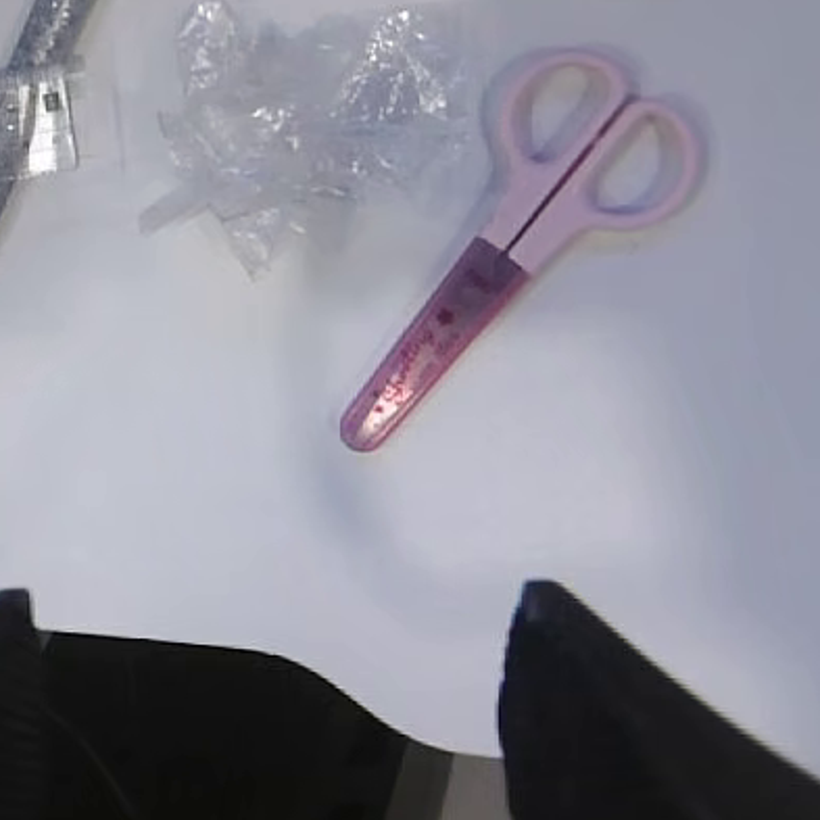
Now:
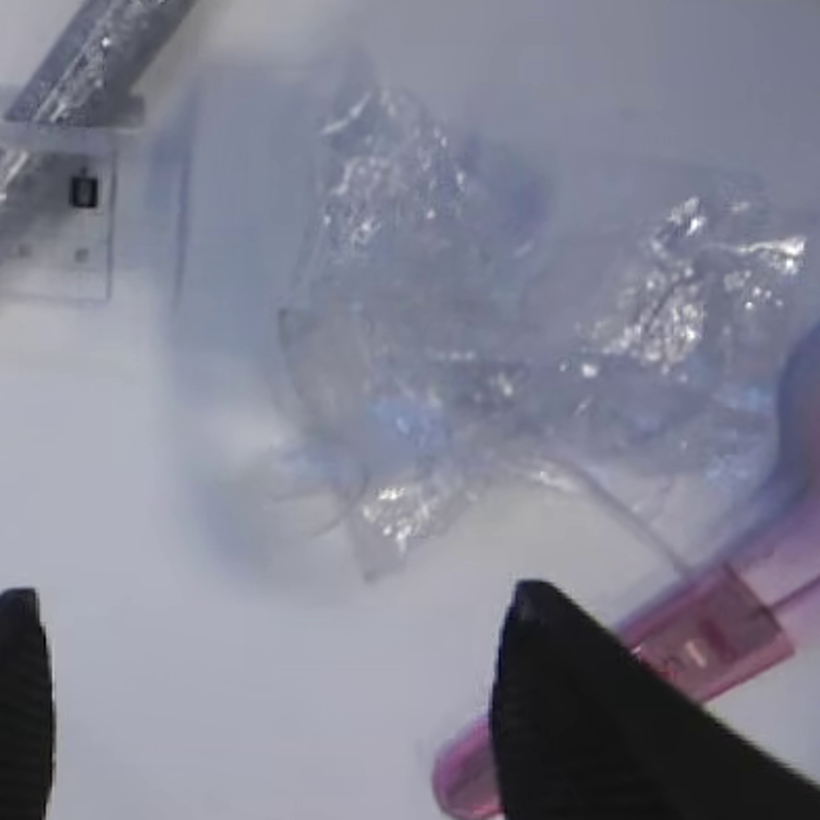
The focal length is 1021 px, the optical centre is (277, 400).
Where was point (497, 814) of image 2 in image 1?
[386, 439]
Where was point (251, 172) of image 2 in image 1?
[151, 76]
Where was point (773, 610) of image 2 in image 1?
[507, 253]
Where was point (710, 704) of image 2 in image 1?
[496, 335]
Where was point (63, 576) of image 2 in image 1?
[88, 366]
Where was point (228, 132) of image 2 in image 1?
[134, 57]
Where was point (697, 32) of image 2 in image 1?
out of view
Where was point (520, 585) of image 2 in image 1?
on the gripper
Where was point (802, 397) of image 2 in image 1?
[491, 122]
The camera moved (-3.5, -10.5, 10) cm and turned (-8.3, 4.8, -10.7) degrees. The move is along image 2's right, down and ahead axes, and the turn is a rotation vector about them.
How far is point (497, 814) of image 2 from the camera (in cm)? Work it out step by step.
Match in image 1: (386, 439)
Lens distortion: small
Corrected for the turn = (386, 439) rotated by (8.3, -4.8, 10.7) degrees = (305, 303)
Parallax in y = 303 - 814 = -511 px
Pixels from centre = 303 - 400 = -97 px
Depth = (focal length * move down - pixels from centre * move ahead) / parallax = (1021 * (-10.5) - (-97) * 10) / (-511) = (-10720.5 - (-970)) / (-511) = -9750.5 / (-511) = 19.1 cm
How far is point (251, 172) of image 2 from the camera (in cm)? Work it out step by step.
Match in image 1: (151, 76)
Lens distortion: small
Corrected for the turn = (151, 76) rotated by (8.3, -4.8, 10.7) degrees = (135, -128)
Parallax in y = -128 - 172 = -300 px
Pixels from centre = -128 - 400 = -528 px
Depth = (focal length * move down - pixels from centre * move ahead) / parallax = (1021 * (-10.5) - (-528) * 10) / (-300) = (-10720.5 - (-5280)) / (-300) = -5440.5 / (-300) = 18.1 cm
